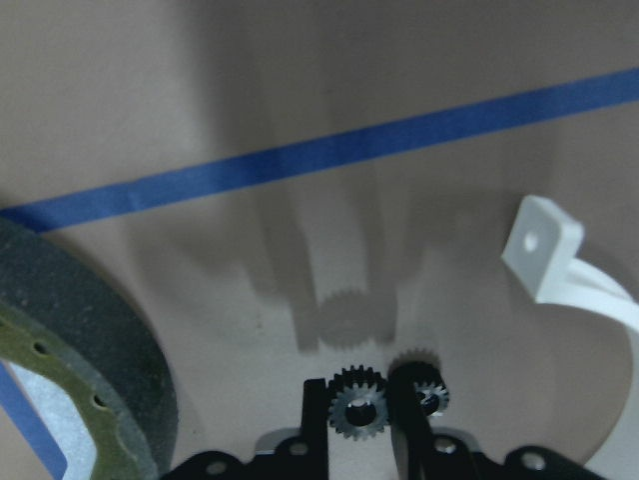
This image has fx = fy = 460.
Question: Determine whether the olive shoe @ (80, 339) or the small toothed bearing gear @ (357, 411) is closer to the camera.
A) the olive shoe
B) the small toothed bearing gear
Answer: A

Question: Determine whether the point at (544, 421) or the point at (594, 119) is closer to the camera.
A) the point at (544, 421)
B) the point at (594, 119)
Answer: B

Question: Can you measure the small toothed bearing gear @ (357, 411) to the olive shoe @ (80, 339)?
A) 4.2cm
B) 2.0cm
C) 8.9cm
Answer: C

Question: Measure the point at (594, 119) to the point at (137, 181), straight line.
A) 14.0cm
B) 30.1cm
Answer: A

Question: How far apart are the point at (544, 421) and the point at (151, 385) in real space, point to point?
A) 7.4cm
B) 16.1cm
C) 35.3cm
Answer: B

Question: Can you estimate how far the point at (554, 73) is from the point at (196, 234)?
A) 11.8cm
B) 47.6cm
C) 23.7cm
Answer: A

Question: How far does the point at (341, 112) lie from the point of view of this shot?
A) 13.4cm
B) 4.6cm
C) 7.8cm
Answer: A

Question: Tell me the distance from the viewpoint to the point at (151, 385).
A) 10.2cm
B) 15.2cm
Answer: B

